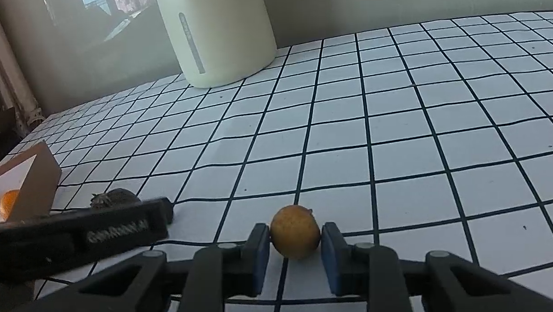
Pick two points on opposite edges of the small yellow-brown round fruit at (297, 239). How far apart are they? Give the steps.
Actual size ≈ 2.3 cm
Edges: (283, 208), (305, 257)
Size in the image = √((305 - 283)² + (257 - 208)²) = 54 px
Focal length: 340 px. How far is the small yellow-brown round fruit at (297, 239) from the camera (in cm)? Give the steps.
Distance from the camera = focal length × actual size / size in the image = 340 × 2.3 / 54 = 14.5 cm
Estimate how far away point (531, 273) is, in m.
0.120
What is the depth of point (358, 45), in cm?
41.7
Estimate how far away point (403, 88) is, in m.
0.293
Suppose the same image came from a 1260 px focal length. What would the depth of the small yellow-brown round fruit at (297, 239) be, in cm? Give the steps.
Distance from the camera = focal length × actual size / size in the image = 1260 × 2.3 / 54 = 53.7 cm
